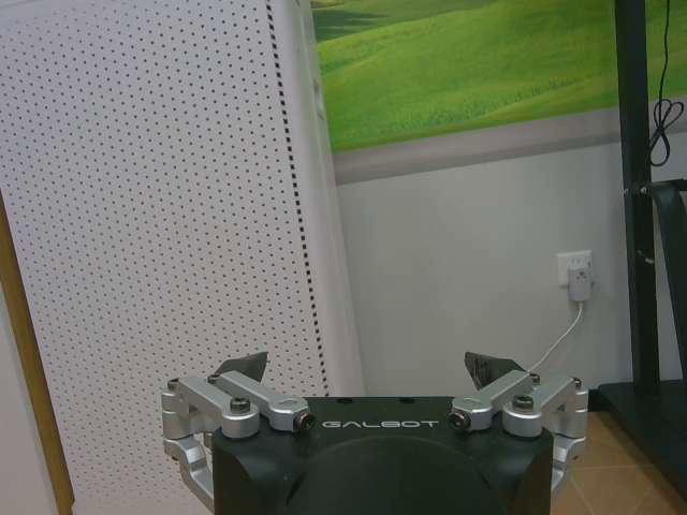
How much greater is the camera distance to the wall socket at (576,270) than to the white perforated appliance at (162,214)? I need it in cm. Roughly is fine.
about 36 centimetres
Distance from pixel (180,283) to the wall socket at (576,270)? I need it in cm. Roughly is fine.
about 92 centimetres
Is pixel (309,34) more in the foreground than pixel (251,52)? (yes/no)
no
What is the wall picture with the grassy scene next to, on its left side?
The grassy picture is next to the tall white panel covered in small holes.
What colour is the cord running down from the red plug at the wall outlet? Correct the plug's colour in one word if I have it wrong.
White
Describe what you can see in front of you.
A tall white panel dotted with small holes stands on the left, in front of a pale wall with a green grassy picture on its upper part. A plug with a cord is in an outlet on the wall, and a dark metal frame stands on the right over a tan tiled floor. My own gripper, with its silver linkages and dark body, is at the bottom of the view.
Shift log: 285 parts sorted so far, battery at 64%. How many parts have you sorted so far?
285 parts
